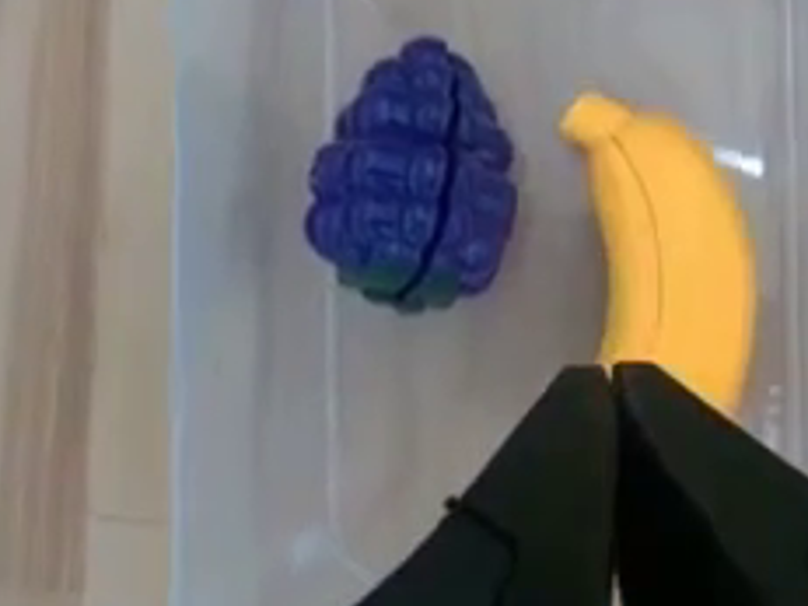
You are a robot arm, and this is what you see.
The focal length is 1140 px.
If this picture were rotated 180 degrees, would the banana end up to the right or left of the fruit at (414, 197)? Left.
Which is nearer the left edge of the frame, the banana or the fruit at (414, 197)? The fruit.
